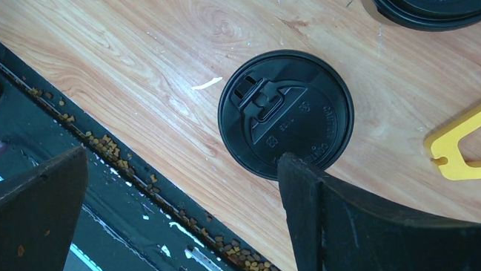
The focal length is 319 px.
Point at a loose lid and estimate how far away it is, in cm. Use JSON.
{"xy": [285, 115], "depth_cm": 20.5}
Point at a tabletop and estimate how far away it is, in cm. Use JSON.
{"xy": [128, 22], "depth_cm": 34.0}
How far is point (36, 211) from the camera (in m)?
0.10
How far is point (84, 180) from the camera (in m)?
0.15
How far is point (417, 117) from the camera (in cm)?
26.8
